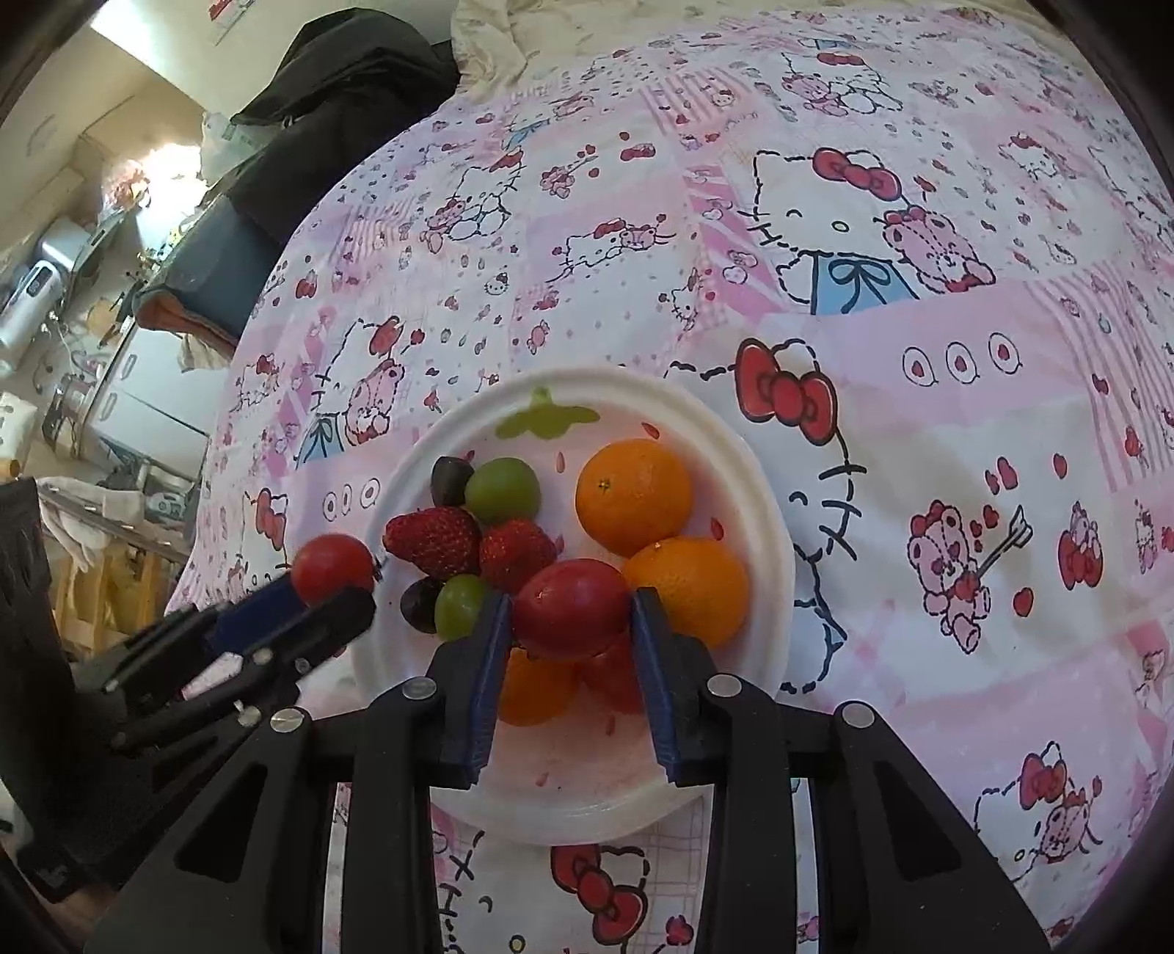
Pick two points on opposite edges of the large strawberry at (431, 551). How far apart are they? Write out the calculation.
Actual size ≈ 3.1 cm
Edge pixels: (431, 508), (431, 576)
Size in pixels = 576 − 508 = 68 px
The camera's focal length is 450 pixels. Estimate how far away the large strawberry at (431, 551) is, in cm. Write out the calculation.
Depth = focal length × actual size / size in pixels = 450 × 3.1 / 68 = 20.5 cm
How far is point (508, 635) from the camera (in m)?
0.111
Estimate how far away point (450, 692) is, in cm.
8.0
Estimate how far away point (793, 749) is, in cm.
6.4
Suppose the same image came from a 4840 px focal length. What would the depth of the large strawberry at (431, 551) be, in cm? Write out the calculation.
Depth = focal length × actual size / size in pixels = 4840 × 3.1 / 68 = 220.6 cm
